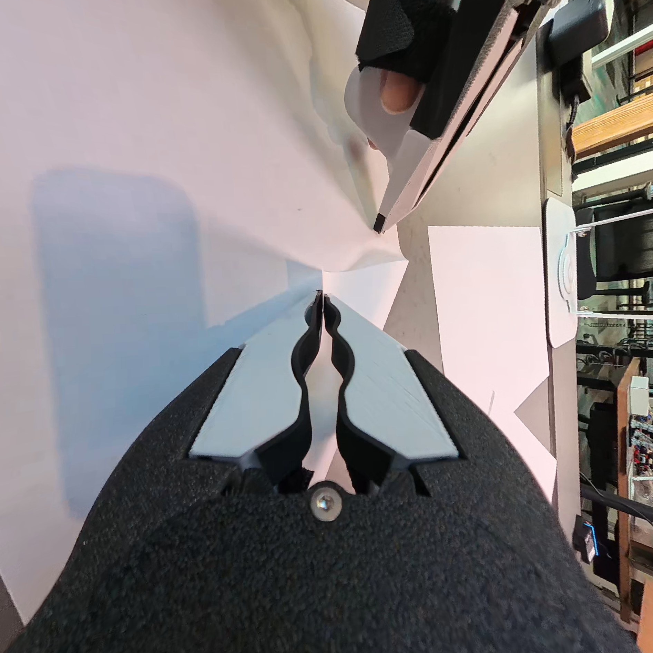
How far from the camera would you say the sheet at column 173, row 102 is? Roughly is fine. approx. 11 centimetres
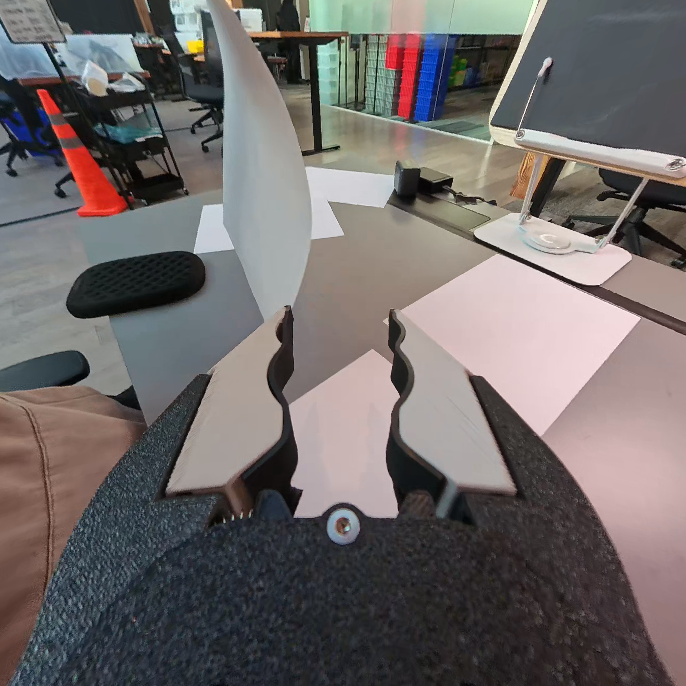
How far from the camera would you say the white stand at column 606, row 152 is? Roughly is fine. approx. 37 centimetres
